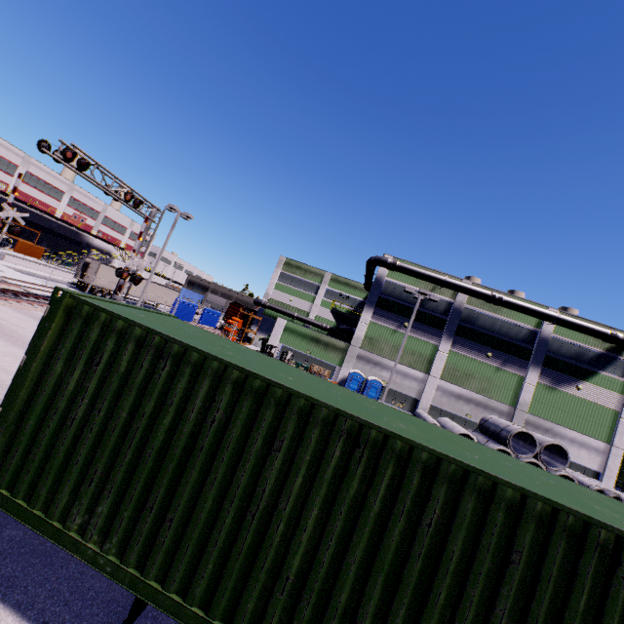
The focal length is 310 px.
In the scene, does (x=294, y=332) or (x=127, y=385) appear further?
(x=294, y=332)

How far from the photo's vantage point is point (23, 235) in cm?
5309

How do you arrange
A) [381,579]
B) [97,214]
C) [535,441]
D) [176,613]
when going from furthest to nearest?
[97,214], [535,441], [176,613], [381,579]

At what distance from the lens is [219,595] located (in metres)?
2.93

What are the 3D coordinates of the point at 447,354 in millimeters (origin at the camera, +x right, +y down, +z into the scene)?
(12957, 4070, 29938)

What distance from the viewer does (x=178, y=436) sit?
322 cm

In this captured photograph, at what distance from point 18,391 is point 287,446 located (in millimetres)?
3132

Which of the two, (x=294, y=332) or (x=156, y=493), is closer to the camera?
(x=156, y=493)

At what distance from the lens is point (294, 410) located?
3084mm

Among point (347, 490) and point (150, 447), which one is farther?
point (150, 447)

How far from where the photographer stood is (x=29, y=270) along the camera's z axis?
32438mm

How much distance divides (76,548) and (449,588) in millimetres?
3637

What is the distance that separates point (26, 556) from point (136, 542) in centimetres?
261

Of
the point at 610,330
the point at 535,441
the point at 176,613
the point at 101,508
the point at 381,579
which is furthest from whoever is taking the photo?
the point at 610,330

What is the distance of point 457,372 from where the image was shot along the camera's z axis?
97.6 feet

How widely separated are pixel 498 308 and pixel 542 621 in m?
32.0

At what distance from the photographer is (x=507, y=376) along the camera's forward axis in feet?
95.5

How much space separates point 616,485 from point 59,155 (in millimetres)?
80665

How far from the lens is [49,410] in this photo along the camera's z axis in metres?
3.47

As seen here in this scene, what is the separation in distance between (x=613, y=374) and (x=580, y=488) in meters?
33.6

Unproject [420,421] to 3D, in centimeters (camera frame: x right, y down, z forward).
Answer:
(160, 161, 458)

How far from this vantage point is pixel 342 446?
3.00 meters

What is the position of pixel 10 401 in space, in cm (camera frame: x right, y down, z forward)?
(-340, 100, 351)
